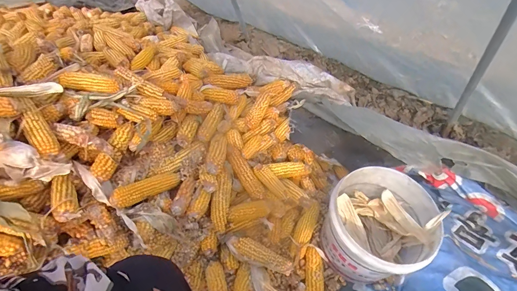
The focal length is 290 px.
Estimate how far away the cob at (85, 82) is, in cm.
75.8
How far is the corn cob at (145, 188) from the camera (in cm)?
75.3
